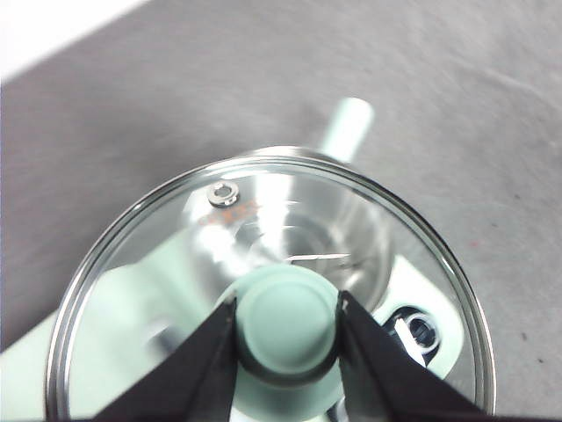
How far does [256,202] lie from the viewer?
185 millimetres

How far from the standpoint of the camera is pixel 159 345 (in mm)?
176

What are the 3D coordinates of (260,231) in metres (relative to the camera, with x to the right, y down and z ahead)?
(-0.013, 0.009, 0.187)

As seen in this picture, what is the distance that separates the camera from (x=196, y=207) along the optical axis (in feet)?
0.586

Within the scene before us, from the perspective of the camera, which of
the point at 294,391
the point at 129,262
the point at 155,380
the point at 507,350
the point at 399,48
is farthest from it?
the point at 399,48

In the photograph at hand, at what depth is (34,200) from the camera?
436 mm

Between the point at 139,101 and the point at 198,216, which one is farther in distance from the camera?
the point at 139,101

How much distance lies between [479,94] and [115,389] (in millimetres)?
545

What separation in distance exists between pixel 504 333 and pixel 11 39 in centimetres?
63.3

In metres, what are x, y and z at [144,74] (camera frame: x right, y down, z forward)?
(-0.183, -0.175, 0.512)

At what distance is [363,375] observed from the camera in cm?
8.8

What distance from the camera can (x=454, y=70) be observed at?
55.6 centimetres

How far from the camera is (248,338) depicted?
0.107 m

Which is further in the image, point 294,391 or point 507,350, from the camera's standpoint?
point 507,350

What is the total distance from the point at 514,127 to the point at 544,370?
0.298 metres

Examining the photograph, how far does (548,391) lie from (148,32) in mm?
632

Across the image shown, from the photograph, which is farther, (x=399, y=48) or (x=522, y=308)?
(x=399, y=48)

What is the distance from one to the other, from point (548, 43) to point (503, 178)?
258 mm

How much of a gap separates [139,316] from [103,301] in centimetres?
1.8

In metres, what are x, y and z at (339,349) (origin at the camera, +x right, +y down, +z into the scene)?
(0.014, 0.038, 0.110)

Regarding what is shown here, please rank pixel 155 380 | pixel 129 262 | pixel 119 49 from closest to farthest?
pixel 155 380, pixel 129 262, pixel 119 49

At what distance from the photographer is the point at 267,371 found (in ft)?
0.344

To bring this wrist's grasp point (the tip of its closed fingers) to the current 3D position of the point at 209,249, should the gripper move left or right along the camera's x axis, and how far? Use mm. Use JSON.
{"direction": "left", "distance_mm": 37}

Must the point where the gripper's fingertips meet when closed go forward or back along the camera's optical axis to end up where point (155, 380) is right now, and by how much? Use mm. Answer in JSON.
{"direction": "back", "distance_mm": 46}

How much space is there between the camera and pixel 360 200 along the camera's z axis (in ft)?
0.596

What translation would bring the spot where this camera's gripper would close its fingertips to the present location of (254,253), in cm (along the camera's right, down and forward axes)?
(-1.6, -1.0, 6.0)

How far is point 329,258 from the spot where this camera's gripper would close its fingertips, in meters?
0.070
